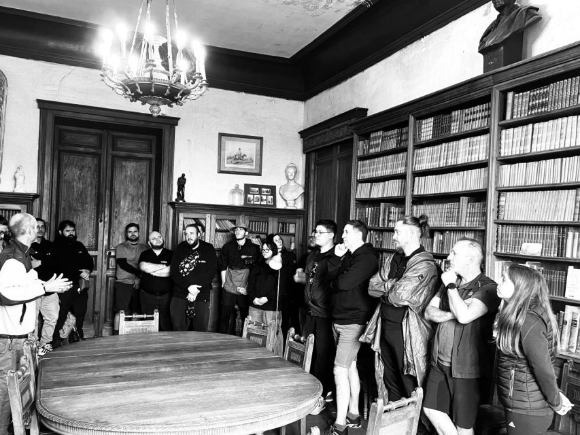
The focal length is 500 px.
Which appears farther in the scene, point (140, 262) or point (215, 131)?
point (215, 131)

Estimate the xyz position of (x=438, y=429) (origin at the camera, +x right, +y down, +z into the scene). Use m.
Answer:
(0.90, 1.29, 2.97)

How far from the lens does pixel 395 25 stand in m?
5.18

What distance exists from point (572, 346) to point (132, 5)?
527cm

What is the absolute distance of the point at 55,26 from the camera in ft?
19.8

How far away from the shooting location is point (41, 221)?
568 centimetres

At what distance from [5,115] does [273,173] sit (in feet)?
11.2

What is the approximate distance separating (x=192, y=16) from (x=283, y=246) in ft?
9.20

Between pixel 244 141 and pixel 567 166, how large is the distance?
462 cm

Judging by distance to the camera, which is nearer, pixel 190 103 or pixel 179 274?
pixel 179 274

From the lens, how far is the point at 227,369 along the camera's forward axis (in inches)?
113

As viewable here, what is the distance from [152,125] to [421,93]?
3553mm

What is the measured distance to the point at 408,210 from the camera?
4.67m

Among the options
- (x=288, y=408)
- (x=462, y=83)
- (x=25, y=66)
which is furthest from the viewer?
(x=25, y=66)

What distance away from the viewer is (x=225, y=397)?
94.7 inches

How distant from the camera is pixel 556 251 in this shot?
3.27m

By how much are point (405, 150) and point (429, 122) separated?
1.44 ft

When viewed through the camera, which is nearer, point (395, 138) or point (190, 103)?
point (395, 138)

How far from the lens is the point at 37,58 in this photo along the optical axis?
608cm

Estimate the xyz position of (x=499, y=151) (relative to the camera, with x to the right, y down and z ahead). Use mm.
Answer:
(1565, -490, 3705)

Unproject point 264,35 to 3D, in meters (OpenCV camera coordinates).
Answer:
(-0.32, -2.26, 6.24)

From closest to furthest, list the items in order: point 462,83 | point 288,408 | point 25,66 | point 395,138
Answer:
point 288,408 → point 462,83 → point 395,138 → point 25,66

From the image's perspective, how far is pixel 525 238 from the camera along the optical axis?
3.49 meters
